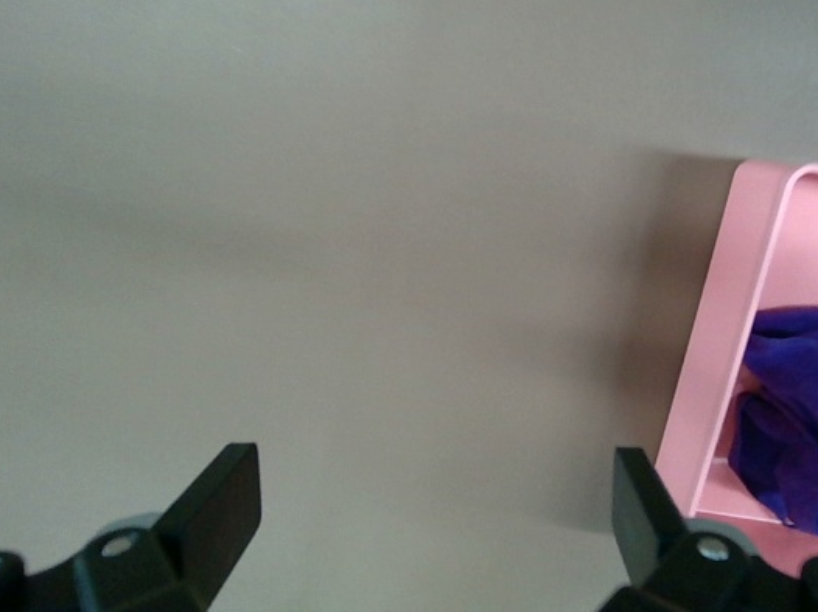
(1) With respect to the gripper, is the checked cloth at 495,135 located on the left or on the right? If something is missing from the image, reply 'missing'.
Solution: missing
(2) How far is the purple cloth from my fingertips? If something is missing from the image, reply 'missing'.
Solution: About 36.2 centimetres.
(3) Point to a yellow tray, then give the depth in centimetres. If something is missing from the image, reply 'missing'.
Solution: missing
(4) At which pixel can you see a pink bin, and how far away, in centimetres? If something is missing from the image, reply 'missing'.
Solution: 728,334, 39.8 centimetres
